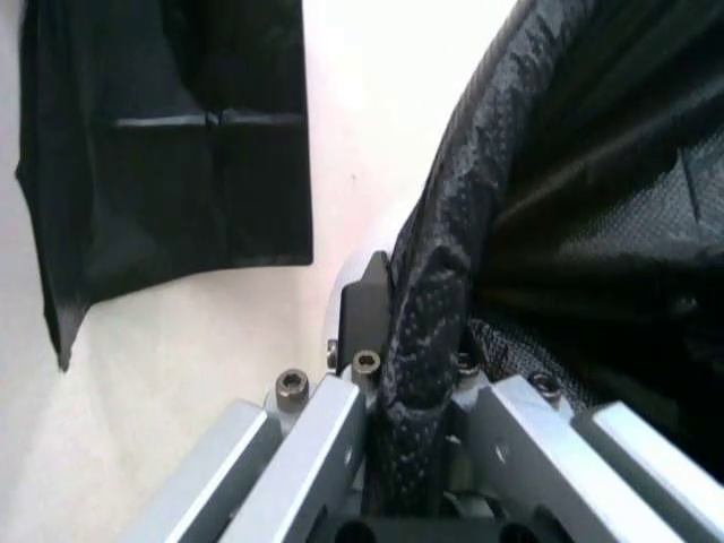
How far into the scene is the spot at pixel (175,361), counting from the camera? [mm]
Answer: 402
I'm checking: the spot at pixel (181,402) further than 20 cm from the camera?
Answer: yes
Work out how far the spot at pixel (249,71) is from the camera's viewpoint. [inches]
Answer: 12.9
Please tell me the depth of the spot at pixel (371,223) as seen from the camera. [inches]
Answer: 20.6
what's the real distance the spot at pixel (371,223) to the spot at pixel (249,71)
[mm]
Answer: 242
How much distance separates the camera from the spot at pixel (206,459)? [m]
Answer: 0.071
